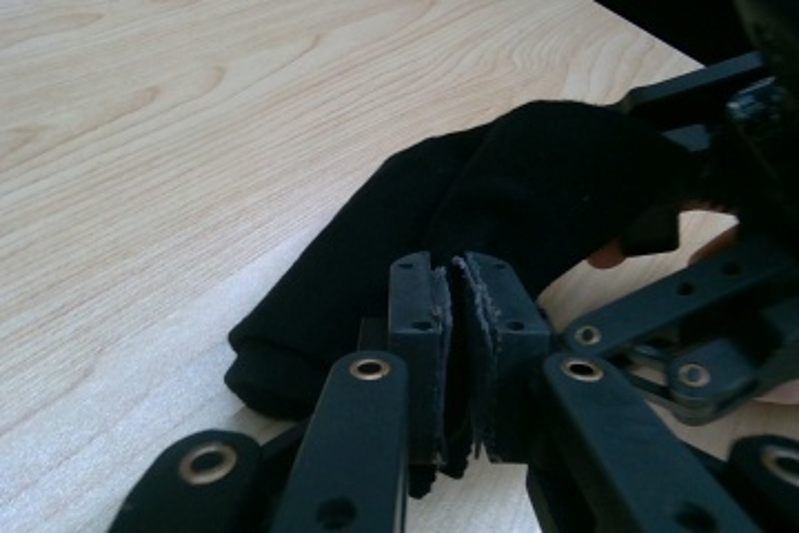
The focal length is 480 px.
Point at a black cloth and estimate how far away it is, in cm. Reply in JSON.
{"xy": [522, 189], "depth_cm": 10.9}
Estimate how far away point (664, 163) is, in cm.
10.3
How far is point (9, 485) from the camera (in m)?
0.110
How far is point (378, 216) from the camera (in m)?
0.134
